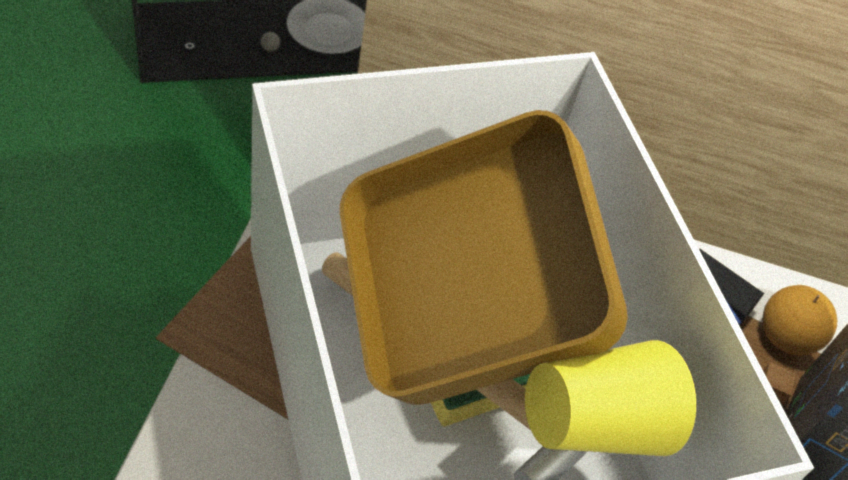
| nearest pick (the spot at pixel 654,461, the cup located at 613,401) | the cup located at 613,401 |
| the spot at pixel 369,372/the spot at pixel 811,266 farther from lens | the spot at pixel 811,266 |
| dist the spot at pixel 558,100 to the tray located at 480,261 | 7.8 inches |
